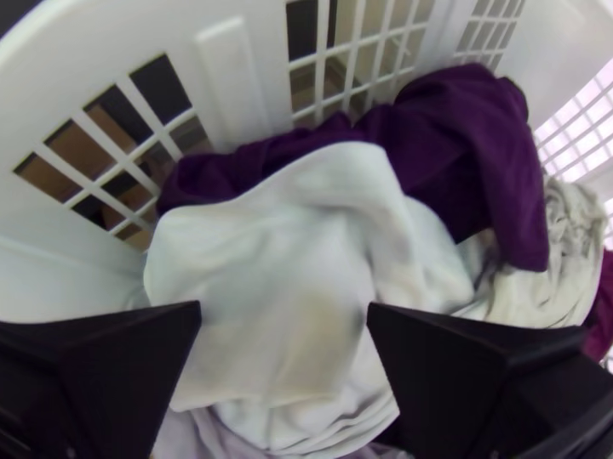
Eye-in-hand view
The surface at (452,320) lies at a distance from the surface at (72,331) of about nine centimetres.
The surface at (105,334) lies at a distance from the surface at (426,335) of about eight centimetres.
The surface at (452,320) is more remote from the camera than the surface at (49,334) by three centimetres.
In this image, the depth of the surface at (72,331) is roughly four centimetres.
Looking through the camera, the surface at (105,334) is about five centimetres away.
From the viewpoint of this photo, the surface at (426,335) is seven centimetres away.
